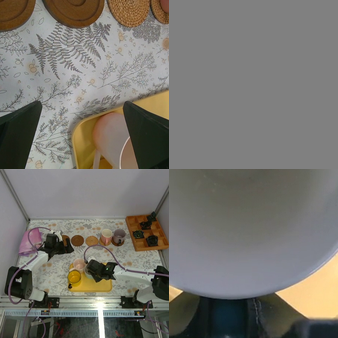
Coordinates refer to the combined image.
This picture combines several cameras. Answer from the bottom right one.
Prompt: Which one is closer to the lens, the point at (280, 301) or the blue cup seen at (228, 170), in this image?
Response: point at (280, 301)

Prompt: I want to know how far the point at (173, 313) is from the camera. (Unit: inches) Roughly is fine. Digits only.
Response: 3

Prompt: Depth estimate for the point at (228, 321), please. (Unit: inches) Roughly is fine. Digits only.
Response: 4

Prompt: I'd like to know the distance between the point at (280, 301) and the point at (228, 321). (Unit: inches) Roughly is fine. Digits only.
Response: 1

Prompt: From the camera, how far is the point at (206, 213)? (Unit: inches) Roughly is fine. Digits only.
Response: 5

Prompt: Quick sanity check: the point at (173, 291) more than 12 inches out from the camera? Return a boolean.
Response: False

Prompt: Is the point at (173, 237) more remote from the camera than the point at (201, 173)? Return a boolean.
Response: False

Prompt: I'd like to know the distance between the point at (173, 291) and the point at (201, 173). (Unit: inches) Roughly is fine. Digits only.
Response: 4

